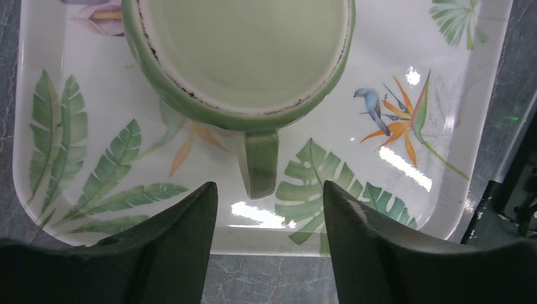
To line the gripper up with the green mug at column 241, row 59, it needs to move 8 mm left.
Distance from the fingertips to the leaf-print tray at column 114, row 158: 96 mm.
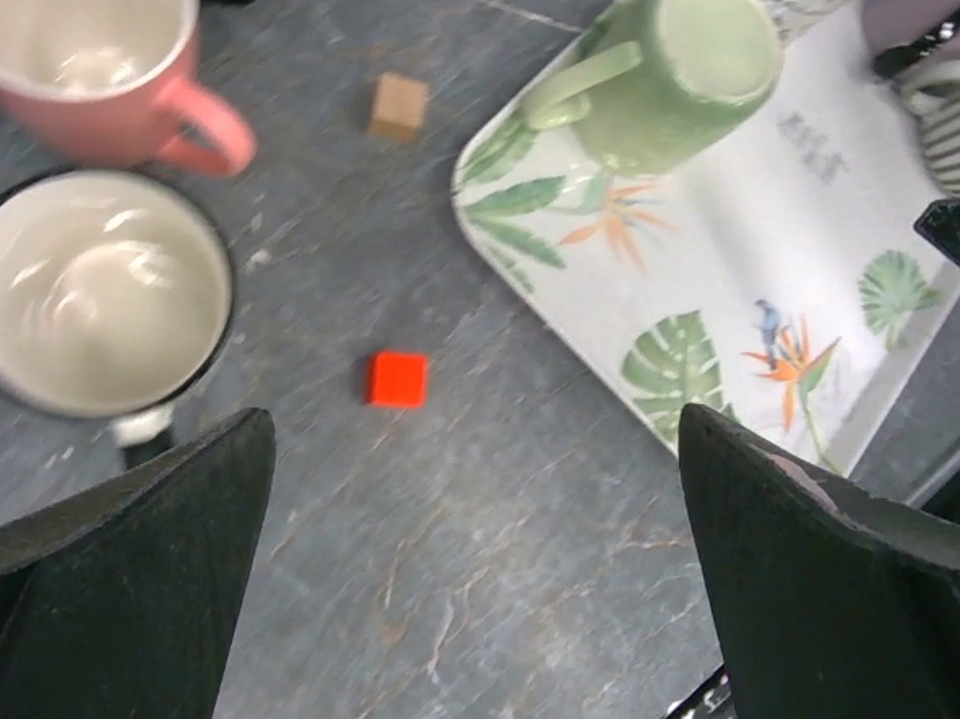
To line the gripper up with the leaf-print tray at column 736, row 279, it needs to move 162 mm right.
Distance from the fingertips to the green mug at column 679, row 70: 253 mm.
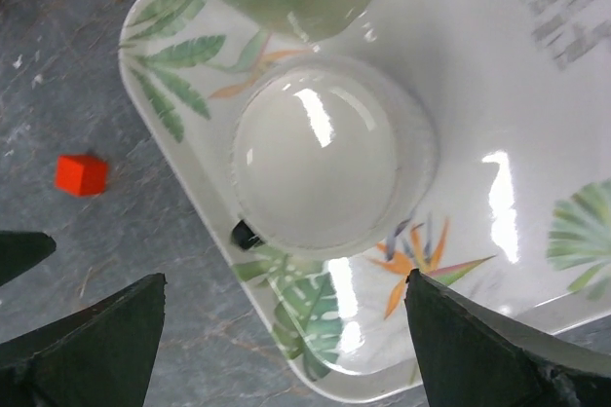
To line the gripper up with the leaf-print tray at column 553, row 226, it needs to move 147 mm right.
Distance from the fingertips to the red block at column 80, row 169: 232 mm.
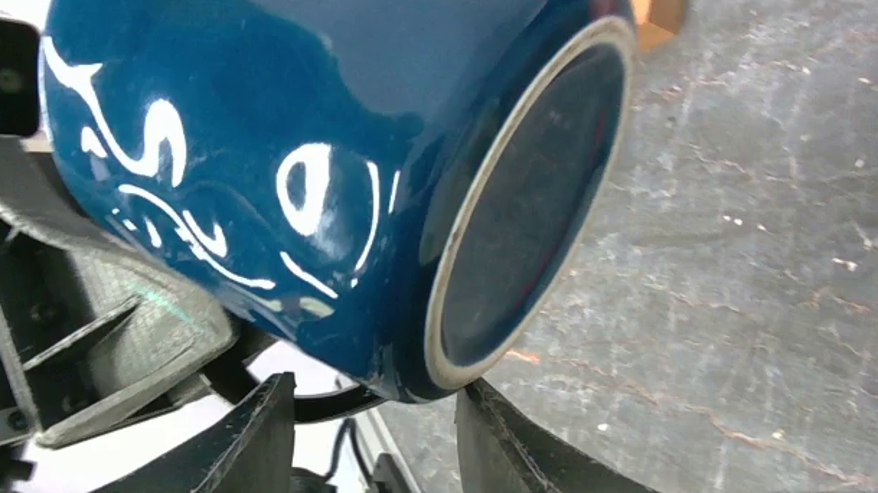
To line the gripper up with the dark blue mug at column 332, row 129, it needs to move 5 mm left.
